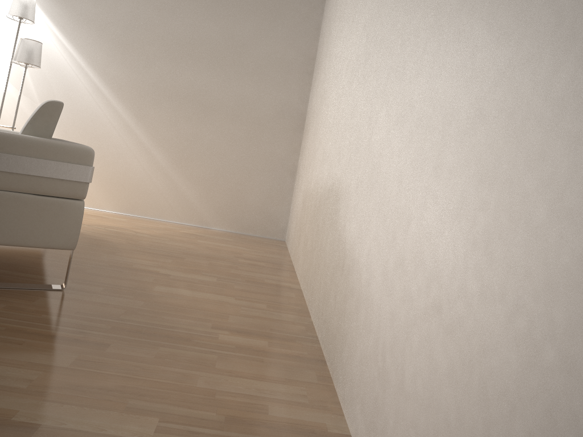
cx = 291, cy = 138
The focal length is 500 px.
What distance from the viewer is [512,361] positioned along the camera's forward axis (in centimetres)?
58

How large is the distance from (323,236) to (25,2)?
10.6 feet

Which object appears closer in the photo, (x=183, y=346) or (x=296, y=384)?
(x=296, y=384)

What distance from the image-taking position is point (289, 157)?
4.61 meters

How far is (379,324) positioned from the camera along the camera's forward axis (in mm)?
1137

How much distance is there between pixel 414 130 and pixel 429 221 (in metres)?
0.26

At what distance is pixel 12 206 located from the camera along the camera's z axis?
1759 millimetres

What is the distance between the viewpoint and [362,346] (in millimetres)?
1246

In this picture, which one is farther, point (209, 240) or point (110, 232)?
point (209, 240)

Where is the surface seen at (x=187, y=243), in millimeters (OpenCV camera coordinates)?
(-735, 743, 3526)

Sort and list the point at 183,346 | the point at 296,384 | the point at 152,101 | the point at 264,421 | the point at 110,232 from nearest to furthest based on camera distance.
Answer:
the point at 264,421, the point at 296,384, the point at 183,346, the point at 110,232, the point at 152,101

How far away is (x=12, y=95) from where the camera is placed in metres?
4.49

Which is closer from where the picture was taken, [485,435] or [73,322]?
[485,435]

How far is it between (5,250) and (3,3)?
3000 mm

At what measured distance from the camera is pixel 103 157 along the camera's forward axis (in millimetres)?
4503

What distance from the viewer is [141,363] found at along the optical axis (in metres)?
1.42

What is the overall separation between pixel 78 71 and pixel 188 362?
3.70m

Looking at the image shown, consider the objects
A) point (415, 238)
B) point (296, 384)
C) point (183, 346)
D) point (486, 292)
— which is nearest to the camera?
point (486, 292)

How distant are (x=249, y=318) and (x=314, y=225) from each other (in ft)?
2.42

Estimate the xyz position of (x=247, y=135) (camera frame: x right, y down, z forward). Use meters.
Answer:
(-0.41, -0.03, 4.59)

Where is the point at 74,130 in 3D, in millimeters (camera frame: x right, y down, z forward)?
(-1958, -79, 4506)

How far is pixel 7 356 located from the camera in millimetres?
1318

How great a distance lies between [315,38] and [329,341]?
11.2 ft
